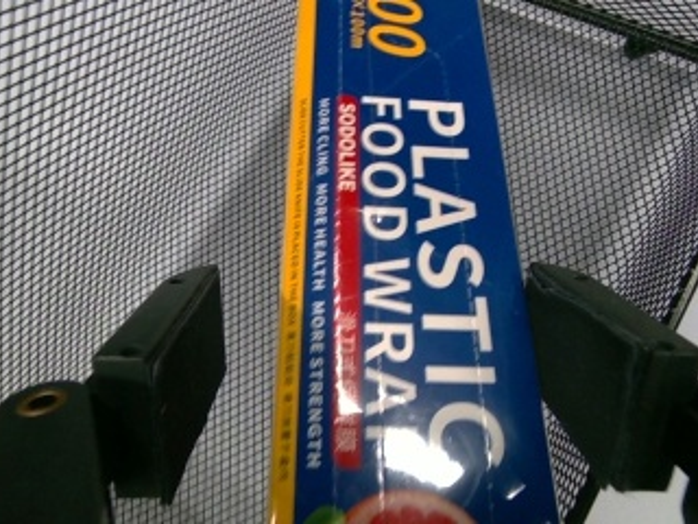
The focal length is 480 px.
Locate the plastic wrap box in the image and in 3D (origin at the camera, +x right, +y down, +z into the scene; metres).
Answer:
[406, 271], at (0.012, 0.002, 0.101)

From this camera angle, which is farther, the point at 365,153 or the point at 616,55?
the point at 616,55

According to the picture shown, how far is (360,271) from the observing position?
10.0 centimetres

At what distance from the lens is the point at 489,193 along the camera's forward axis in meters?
0.110

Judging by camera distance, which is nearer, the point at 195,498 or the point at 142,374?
the point at 142,374

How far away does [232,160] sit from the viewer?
0.223 meters

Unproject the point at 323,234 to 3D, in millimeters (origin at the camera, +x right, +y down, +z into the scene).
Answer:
(-5, -6, 102)

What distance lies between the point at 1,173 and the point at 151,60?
9.9 cm

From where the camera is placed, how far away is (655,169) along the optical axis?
19.5cm

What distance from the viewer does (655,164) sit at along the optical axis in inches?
7.68

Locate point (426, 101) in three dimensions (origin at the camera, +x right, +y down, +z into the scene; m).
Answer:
(0.019, -0.041, 0.120)

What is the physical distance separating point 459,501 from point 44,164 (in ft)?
0.824

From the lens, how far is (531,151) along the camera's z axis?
0.665 feet

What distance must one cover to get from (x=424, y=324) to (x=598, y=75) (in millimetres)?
171

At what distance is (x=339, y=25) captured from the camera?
113 mm

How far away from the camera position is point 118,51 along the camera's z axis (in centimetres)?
24.6

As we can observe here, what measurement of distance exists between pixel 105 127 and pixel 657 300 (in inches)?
9.78
